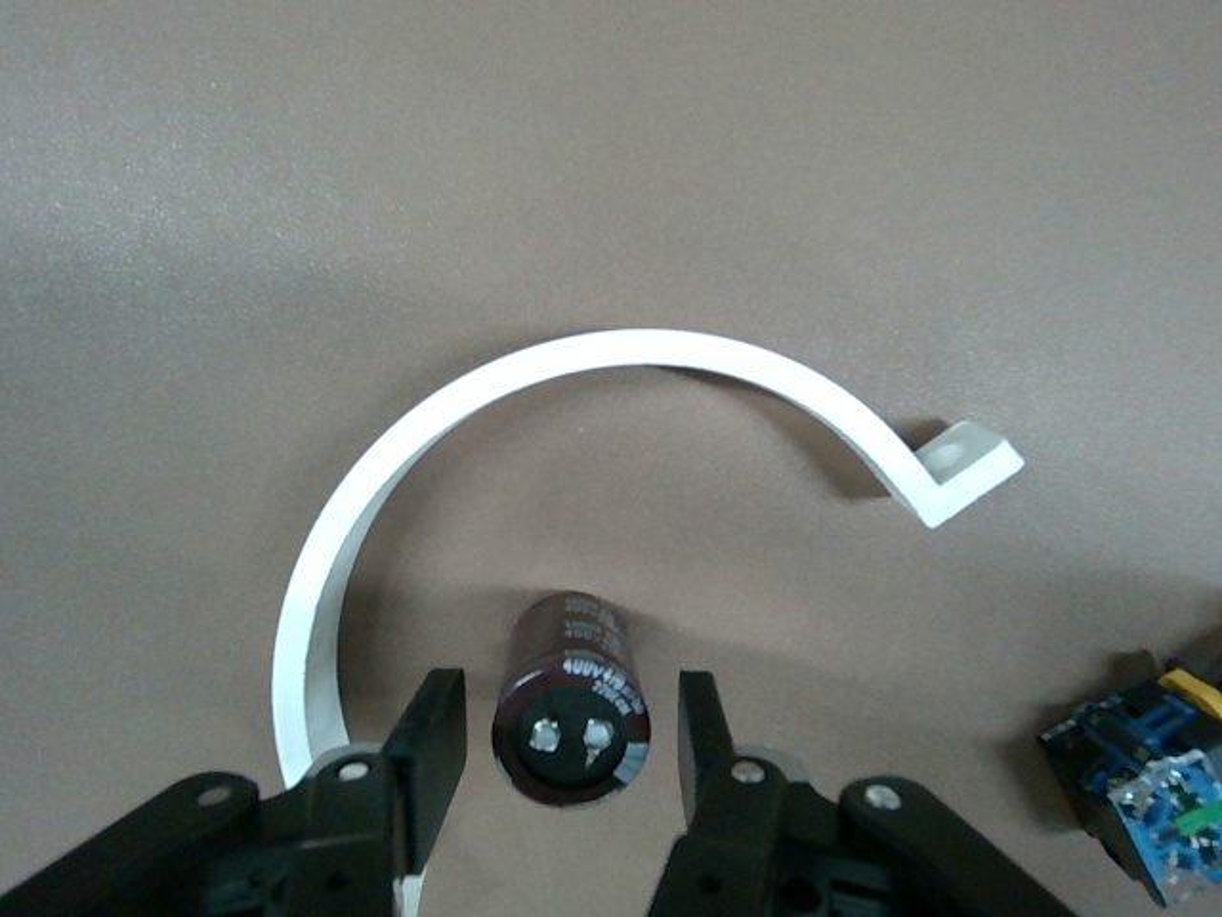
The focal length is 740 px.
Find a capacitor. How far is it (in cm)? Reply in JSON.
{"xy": [568, 698], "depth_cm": 13.6}
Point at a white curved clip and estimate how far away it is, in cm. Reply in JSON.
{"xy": [569, 358], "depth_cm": 15.0}
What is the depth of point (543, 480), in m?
0.18
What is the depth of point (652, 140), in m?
0.17
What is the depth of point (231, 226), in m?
0.17
